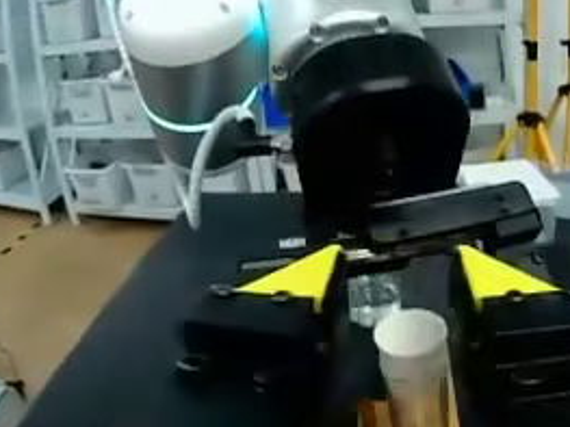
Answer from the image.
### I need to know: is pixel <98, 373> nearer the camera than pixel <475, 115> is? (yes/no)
yes

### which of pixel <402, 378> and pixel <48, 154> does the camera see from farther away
Pixel <48, 154> sits farther back.

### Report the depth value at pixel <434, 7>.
The camera is 1563 millimeters from pixel <434, 7>.

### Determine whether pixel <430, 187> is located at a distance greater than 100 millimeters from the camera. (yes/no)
yes

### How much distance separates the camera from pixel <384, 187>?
181 millimeters, roughly.

